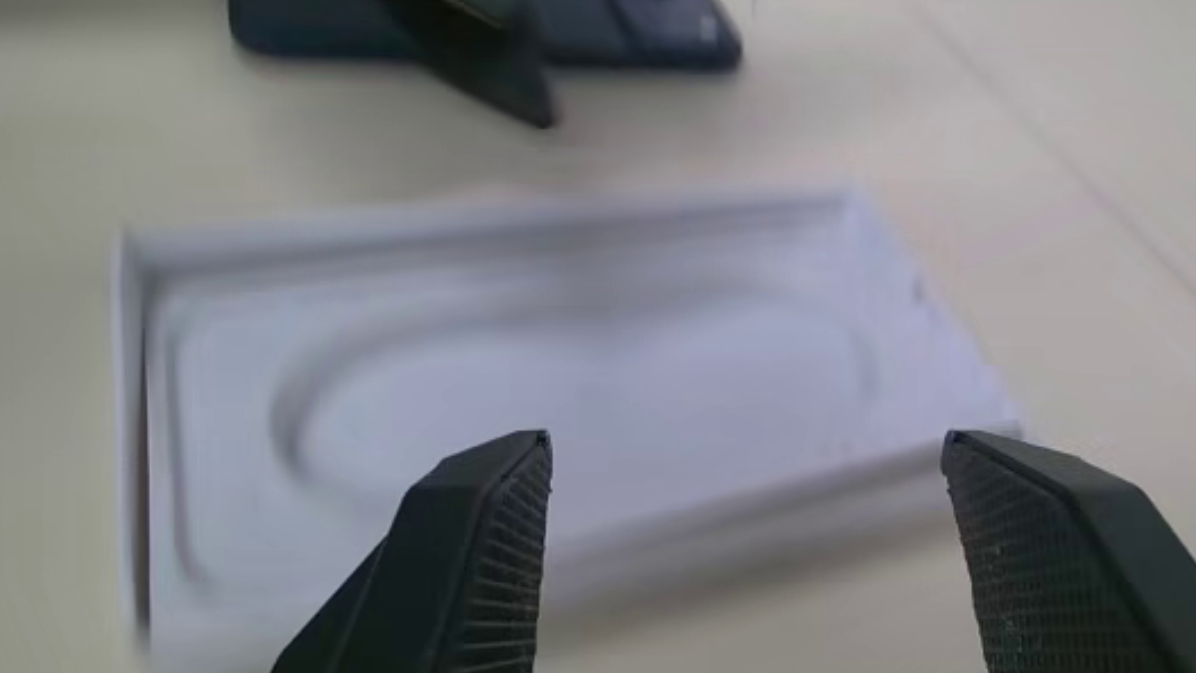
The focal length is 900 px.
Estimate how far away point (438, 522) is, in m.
0.073
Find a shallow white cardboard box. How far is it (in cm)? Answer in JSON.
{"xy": [750, 300], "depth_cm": 23.1}
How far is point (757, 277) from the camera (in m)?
0.236
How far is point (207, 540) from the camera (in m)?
0.158
